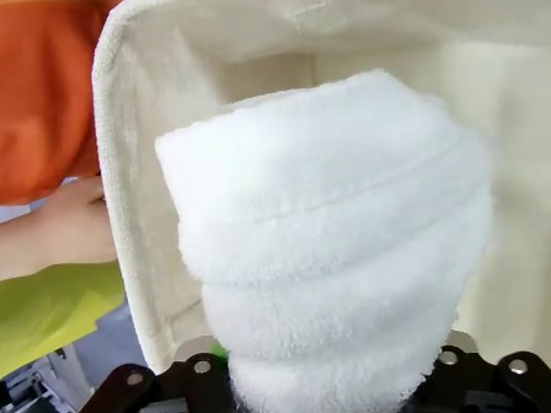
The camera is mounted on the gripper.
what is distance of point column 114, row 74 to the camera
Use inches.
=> Its depth is about 5.6 in.
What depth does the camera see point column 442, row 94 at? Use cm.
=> 20.0 cm, roughly.
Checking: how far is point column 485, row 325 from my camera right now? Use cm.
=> It's 22.6 cm away.
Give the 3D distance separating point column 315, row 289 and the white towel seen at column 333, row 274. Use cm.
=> The distance is about 0.5 cm.
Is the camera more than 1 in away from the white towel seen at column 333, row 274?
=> yes
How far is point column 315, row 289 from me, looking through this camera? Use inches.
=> It's roughly 3.4 in from the lens.
